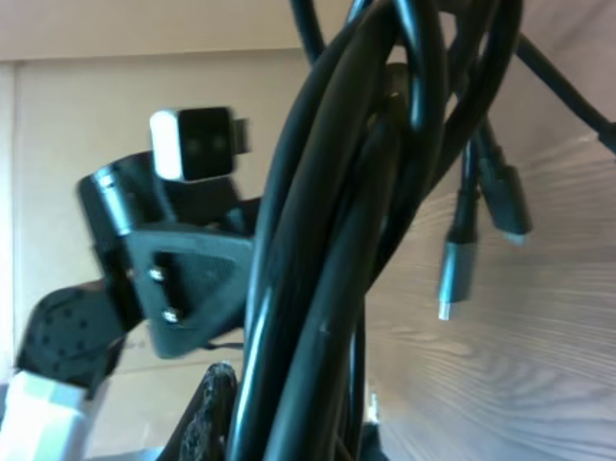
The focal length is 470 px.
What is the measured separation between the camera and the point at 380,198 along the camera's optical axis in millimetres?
68

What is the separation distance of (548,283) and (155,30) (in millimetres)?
754

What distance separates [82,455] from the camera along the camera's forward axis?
33.0cm

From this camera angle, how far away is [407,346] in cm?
70.2

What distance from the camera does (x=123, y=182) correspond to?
1.042 ft

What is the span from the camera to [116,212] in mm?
320

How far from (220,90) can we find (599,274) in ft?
2.75

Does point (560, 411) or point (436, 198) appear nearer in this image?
point (560, 411)

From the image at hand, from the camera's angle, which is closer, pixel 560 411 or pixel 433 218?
pixel 560 411

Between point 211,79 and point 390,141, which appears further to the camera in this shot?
point 211,79

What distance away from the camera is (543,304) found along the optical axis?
376 mm

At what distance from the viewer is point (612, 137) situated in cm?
28.5

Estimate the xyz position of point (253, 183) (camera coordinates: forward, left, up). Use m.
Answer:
(0.973, 0.116, 0.098)

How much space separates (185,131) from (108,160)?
77.2cm

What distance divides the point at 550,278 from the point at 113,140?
2.828 ft

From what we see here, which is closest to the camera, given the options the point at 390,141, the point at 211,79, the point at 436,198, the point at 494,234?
the point at 390,141

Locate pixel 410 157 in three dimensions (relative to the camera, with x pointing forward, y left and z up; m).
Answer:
(0.076, -0.016, 0.012)

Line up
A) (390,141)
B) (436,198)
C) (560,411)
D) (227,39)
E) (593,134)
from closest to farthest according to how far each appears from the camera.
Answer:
1. (390,141)
2. (593,134)
3. (560,411)
4. (436,198)
5. (227,39)

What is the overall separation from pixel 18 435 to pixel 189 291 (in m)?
0.20

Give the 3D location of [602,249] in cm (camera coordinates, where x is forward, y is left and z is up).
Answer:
(31.1, -18.7, -1.2)

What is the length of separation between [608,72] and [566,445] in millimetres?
272

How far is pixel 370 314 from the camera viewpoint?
89.1 cm

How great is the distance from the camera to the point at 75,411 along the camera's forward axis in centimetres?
31.0
